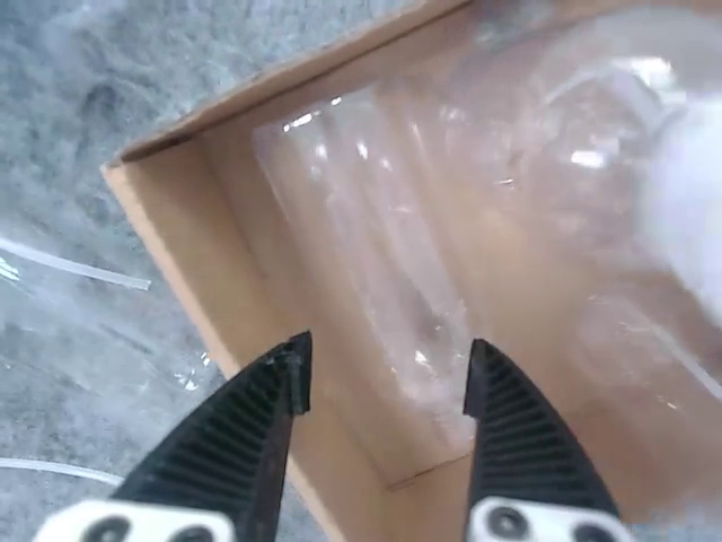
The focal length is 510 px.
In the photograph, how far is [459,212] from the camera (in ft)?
0.577

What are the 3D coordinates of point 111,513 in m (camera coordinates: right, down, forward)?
(-0.038, 0.035, 0.074)

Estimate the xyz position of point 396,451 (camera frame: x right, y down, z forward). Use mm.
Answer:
(10, 70, 198)

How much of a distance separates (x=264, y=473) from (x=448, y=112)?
12.3 centimetres

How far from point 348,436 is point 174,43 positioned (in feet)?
0.473

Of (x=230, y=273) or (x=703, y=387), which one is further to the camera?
(x=703, y=387)

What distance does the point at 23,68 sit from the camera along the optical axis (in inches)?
6.12

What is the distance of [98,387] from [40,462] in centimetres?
3.9

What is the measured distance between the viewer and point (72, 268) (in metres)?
0.171

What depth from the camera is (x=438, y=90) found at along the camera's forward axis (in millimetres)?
164

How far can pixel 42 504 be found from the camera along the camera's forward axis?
0.193m

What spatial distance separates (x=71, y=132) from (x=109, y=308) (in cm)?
5.9

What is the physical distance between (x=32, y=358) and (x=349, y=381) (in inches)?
4.37

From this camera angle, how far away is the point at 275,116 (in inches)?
6.31

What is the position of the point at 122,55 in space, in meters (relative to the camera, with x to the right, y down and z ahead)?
(-0.075, -0.065, 0.154)

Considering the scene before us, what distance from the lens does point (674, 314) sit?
0.616 ft

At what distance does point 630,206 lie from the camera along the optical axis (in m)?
0.176

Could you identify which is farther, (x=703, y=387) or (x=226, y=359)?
(x=703, y=387)

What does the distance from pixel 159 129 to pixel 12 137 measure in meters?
0.047

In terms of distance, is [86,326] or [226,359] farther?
[86,326]

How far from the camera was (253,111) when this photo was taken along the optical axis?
159 mm
